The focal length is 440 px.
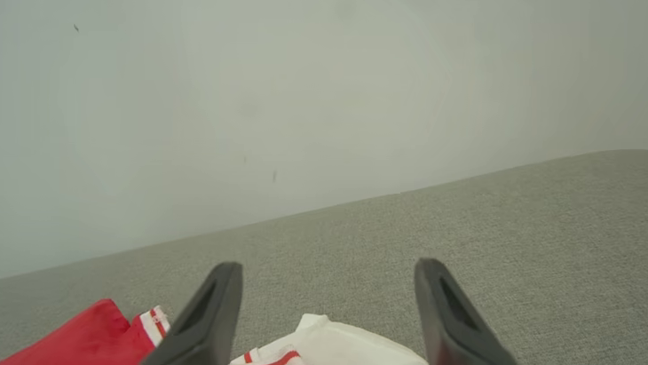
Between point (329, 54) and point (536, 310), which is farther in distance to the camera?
point (329, 54)

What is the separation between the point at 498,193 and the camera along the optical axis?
0.404 metres

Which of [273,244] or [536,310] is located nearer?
[536,310]

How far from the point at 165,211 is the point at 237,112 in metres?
0.184

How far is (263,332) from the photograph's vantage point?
0.938ft

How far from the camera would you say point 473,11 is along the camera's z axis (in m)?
0.534

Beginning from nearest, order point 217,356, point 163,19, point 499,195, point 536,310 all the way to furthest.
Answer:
point 217,356
point 536,310
point 499,195
point 163,19

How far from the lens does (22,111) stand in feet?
1.933

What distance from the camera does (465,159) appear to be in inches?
23.59

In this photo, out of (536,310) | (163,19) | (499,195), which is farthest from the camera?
(163,19)

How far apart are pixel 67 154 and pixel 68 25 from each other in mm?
166

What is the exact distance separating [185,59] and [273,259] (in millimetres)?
313

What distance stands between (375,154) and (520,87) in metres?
0.204

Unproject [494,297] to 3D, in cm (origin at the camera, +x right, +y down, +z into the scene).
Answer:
(11.0, 7.3, 26.9)

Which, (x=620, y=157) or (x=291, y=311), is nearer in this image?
(x=291, y=311)

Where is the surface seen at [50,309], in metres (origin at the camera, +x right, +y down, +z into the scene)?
(-0.243, 0.113, 0.383)

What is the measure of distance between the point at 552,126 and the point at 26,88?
2.255 ft

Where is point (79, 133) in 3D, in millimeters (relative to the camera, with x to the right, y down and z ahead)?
(-324, -64, 598)

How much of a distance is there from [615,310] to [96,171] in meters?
0.620

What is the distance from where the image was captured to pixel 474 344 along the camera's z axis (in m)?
0.079

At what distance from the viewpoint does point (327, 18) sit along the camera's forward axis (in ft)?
1.776

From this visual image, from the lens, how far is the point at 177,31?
0.551 metres

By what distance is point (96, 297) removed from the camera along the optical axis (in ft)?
1.260
